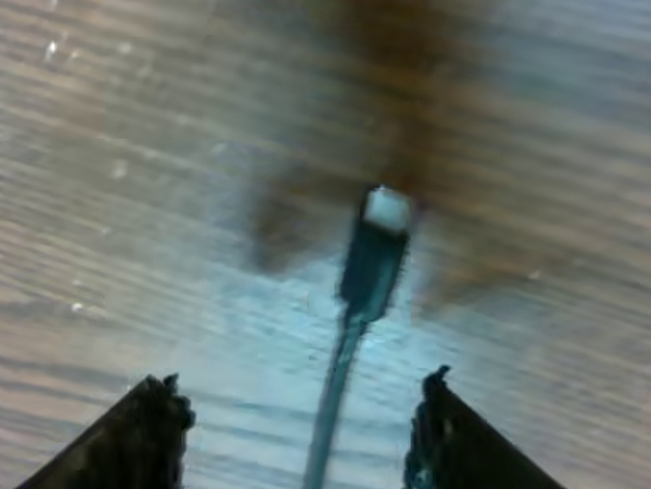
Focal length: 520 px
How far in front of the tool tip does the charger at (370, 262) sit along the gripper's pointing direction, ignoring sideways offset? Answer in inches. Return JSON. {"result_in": 0.9}
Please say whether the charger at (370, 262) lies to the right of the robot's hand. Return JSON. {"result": true}
